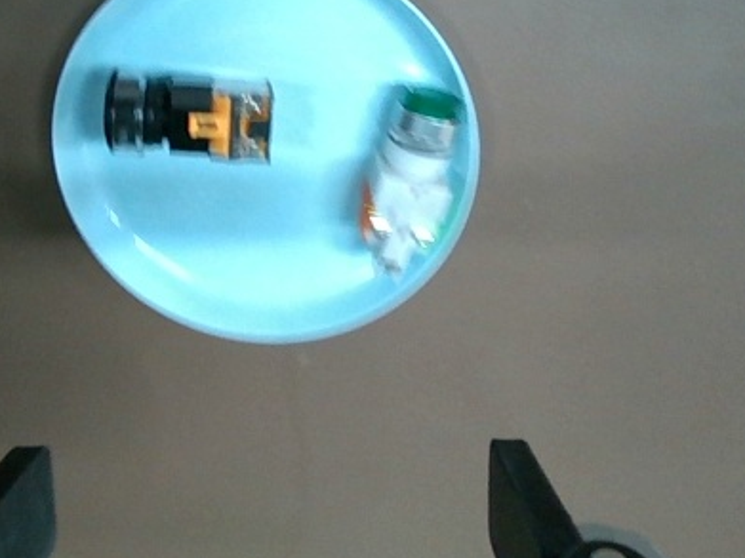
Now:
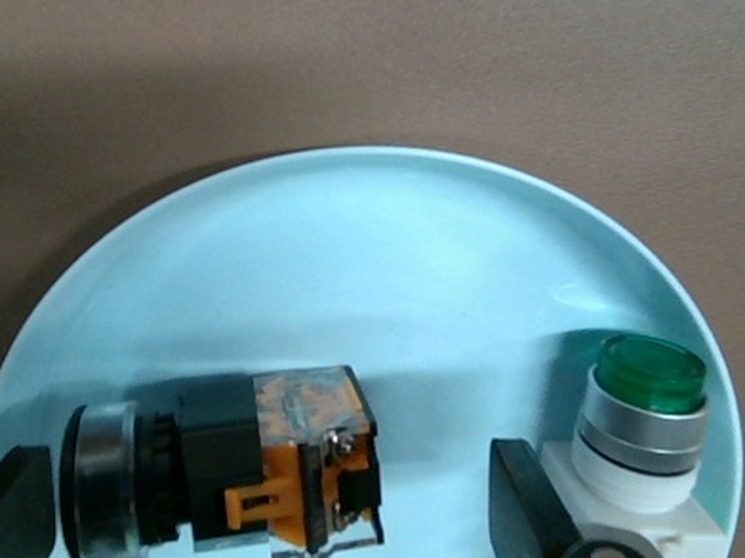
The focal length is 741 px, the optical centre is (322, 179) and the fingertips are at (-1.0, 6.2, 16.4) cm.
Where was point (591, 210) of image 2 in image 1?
[411, 6]
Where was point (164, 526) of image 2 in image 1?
[156, 136]
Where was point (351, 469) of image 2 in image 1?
[258, 121]
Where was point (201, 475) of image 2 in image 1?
[178, 106]
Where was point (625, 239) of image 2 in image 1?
[428, 28]
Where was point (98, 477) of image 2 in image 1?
[125, 100]
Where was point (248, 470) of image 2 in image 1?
[203, 106]
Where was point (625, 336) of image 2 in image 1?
[421, 85]
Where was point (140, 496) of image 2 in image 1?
[145, 117]
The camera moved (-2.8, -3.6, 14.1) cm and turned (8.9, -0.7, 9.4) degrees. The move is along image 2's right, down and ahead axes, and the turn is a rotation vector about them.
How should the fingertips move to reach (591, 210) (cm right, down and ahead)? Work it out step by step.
Match in image 1: (411, 6)
Lens distortion: small
Corrected for the turn = (411, 6) rotated by (-8.9, 0.7, -9.4) degrees = (398, 111)
Disparity in x = 398 − 591 = -193 px
Pixels from centre = 398 − 322 = 76 px
Depth = (focal length × move right − pixels from centre × move ahead) ÷ disparity = (741 × (-2.8) − 76 × 14.1) ÷ (-193) = (-2074.8 − 1071.6) ÷ (-193) = -3146.4 ÷ (-193) = 16.3 cm
Right of the camera = (x − centre x) × depth ÷ focal length = (591 − 322) × 16.3 ÷ 741 = 5.9 cm
Down from the camera = (y − centre y) × depth ÷ focal length = (210 − 179) × 16.3 ÷ 741 = 0.7 cm
From the fingertips = (right, down, depth) − fingertips = (5.9, 0.7, 16.3) − (-1.0, 6.2, 16.4) = (6.9, -5.5, -0.1) cm
Would closing now pinch that exact spot? no
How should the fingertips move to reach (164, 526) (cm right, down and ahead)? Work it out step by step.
Match in image 1: (156, 136)
Lens distortion: small
Corrected for the turn = (156, 136) rotated by (-8.9, 0.7, -9.4) degrees = (169, 278)
Disparity in y = 278 − 526 = -248 px
Pixels from centre = 278 − 179 = 99 px
Depth = (focal length × move down − pixels from centre × move ahead) ÷ disparity = (741 × (-3.6) − 99 × 14.1) ÷ (-248) = (-2667.6 − 1395.9) ÷ (-248) = -4063.5 ÷ (-248) = 16.4 cm
Right of the camera = (x − centre x) × depth ÷ focal length = (164 − 322) × 16.4 ÷ 741 = -3.5 cm
Down from the camera = (y − centre y) × depth ÷ focal length = (526 − 179) × 16.4 ÷ 741 = 7.7 cm
From the fingertips = (right, down, depth) − fingertips = (-3.5, 7.7, 16.4) − (-1.0, 6.2, 16.4) = (-2.5, 1.5, 0.0) cm
Would closing now pinch that exact spot? maybe
